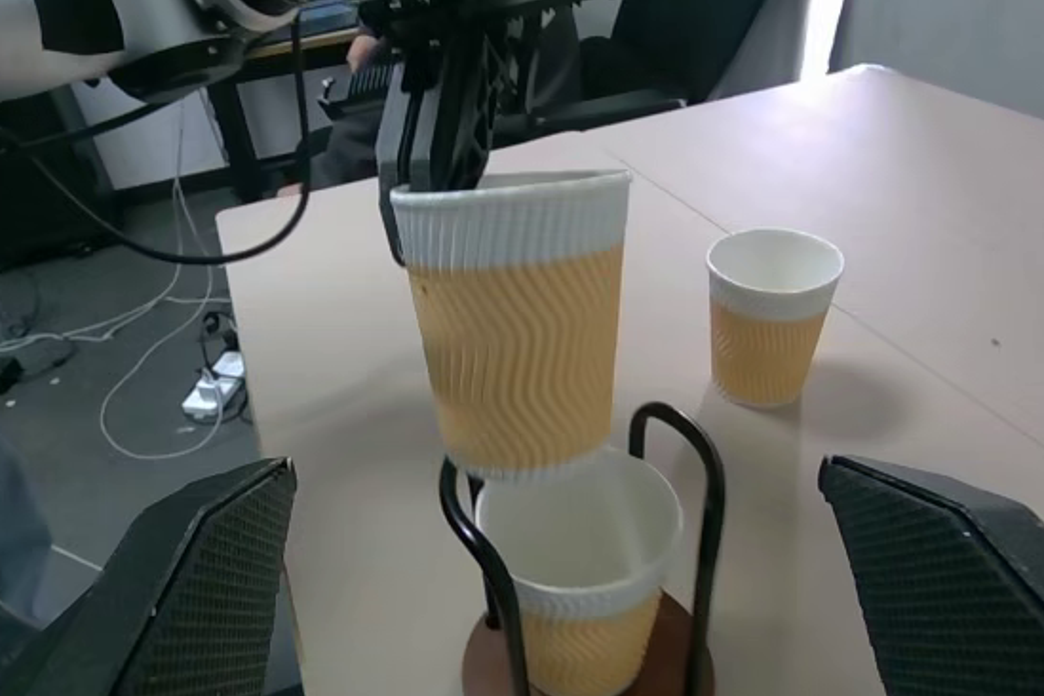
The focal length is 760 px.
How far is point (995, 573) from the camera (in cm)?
6.9
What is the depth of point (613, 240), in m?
0.206
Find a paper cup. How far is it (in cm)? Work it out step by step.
Pixel: (518, 335)
Endpoints: (421, 335), (618, 307)
Apparent size = sqrt((618 - 421)^2 + (335 - 307)^2) = 199 px
Actual size: about 5.8 cm
Depth = focal length * actual size / apparent size = 760 * 5.8 / 199 = 22.2 cm
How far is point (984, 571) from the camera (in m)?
0.070
